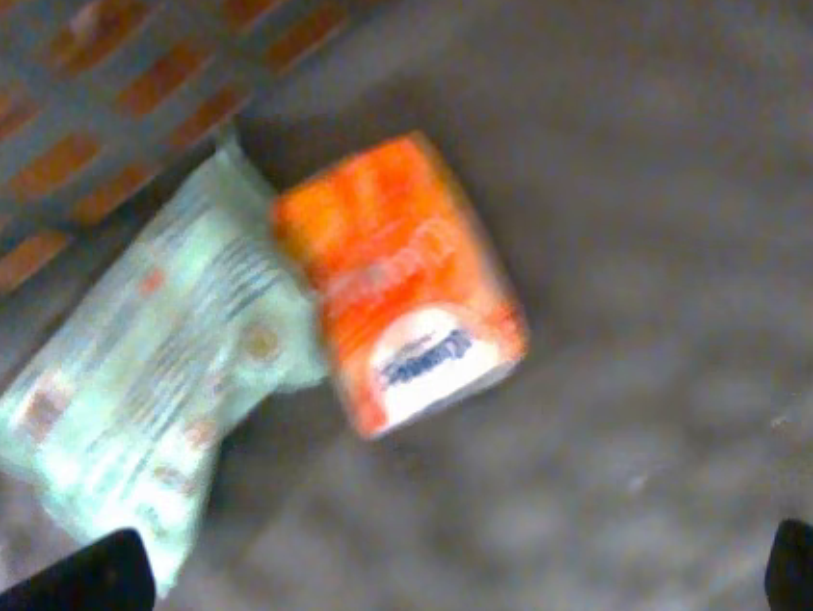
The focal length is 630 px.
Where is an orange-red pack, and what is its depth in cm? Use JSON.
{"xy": [374, 224], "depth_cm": 17.6}
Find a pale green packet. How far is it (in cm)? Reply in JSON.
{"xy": [185, 338], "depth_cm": 16.9}
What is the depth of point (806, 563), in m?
0.09
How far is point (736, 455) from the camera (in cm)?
19.5
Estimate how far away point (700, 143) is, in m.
0.19
